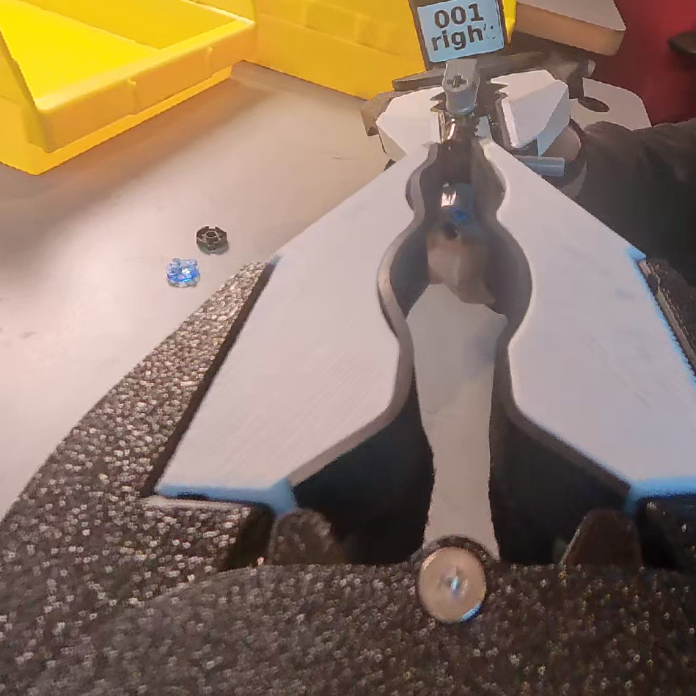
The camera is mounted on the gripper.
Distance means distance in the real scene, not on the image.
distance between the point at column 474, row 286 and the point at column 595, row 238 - 16.8 centimeters
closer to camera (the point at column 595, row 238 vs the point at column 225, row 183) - the point at column 595, row 238
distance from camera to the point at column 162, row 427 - 8.0 centimeters
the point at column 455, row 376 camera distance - 30.3 centimeters
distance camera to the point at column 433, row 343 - 31.5 centimeters
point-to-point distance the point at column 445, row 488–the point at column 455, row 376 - 5.9 centimeters
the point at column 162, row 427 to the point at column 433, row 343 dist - 24.6 centimeters
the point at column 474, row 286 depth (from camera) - 26.0 centimeters
